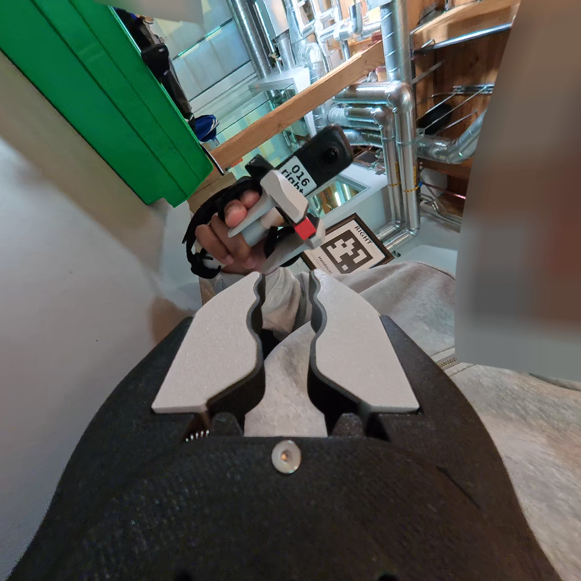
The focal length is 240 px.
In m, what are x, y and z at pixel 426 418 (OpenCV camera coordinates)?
(0.034, 0.032, 0.060)

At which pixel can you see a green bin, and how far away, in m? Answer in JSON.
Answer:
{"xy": [94, 94], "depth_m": 0.247}

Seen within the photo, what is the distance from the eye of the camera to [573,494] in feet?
0.518

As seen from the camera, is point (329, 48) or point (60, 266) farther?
point (329, 48)

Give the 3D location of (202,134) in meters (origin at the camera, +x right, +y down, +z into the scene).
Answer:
(-0.615, -1.097, 1.711)

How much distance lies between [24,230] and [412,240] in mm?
3598

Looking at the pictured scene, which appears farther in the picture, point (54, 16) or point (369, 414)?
point (54, 16)

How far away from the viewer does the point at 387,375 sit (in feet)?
0.233

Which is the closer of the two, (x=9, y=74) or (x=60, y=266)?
(x=60, y=266)

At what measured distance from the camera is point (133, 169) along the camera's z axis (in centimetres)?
29.2

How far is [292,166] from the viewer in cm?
26.2

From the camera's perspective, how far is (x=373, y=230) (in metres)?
3.491

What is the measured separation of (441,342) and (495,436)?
0.295ft

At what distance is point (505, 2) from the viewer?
68.69 inches

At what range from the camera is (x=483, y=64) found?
2300mm

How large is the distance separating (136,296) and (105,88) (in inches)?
8.85

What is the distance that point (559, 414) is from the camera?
0.195 meters

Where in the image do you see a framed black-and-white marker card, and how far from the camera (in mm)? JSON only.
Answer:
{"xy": [349, 248], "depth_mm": 943}

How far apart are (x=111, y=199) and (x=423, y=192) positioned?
12.392ft
